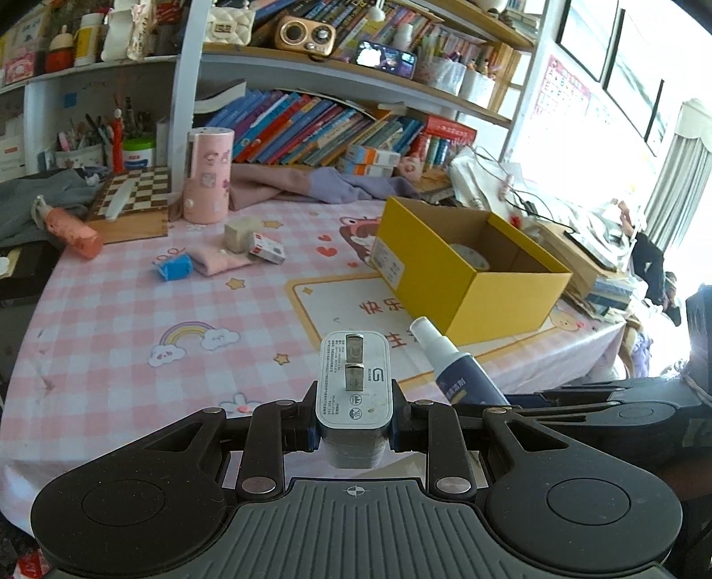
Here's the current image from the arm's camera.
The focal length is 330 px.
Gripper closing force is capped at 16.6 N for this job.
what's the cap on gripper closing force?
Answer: The closing force is capped at 16.6 N.
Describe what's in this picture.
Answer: A black gripper holds a white plug-in adapter in front of a table with a pink checked cloth, an open box and some small items, with crowded bookshelves behind.
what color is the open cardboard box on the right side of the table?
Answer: yellow
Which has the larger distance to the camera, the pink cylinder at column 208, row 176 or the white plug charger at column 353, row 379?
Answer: the pink cylinder
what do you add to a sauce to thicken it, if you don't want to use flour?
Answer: A cornstarch slurry
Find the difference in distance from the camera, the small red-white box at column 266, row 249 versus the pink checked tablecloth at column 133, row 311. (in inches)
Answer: ~4.8 inches
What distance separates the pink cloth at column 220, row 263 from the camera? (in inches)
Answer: ~16.3 inches
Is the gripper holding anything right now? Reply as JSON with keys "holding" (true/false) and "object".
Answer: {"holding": true, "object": "white power adapter"}
